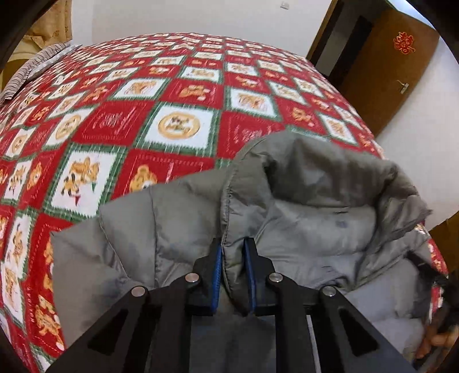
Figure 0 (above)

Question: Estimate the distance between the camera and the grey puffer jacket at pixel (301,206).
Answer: 157 millimeters.

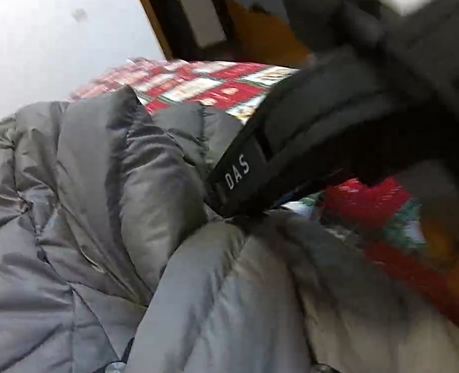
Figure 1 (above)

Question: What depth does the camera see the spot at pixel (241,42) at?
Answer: 2661 millimeters.

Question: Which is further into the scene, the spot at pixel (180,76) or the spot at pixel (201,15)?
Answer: The spot at pixel (201,15).

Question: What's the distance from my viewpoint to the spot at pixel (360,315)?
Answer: 103 millimeters.

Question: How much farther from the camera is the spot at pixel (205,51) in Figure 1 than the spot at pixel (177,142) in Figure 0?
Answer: 3543 millimeters.

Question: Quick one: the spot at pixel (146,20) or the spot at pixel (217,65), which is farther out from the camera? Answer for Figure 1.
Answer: The spot at pixel (146,20).

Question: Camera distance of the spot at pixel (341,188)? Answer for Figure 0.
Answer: 155 millimeters.

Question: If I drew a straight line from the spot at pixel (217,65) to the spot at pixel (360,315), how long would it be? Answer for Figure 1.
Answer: 574 millimeters.

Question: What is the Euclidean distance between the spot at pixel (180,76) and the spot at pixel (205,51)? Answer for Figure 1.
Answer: 3464 millimeters.

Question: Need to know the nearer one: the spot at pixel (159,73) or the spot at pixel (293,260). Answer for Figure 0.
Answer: The spot at pixel (293,260).

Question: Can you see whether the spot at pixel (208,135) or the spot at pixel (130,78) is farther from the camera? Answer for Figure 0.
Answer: The spot at pixel (130,78).

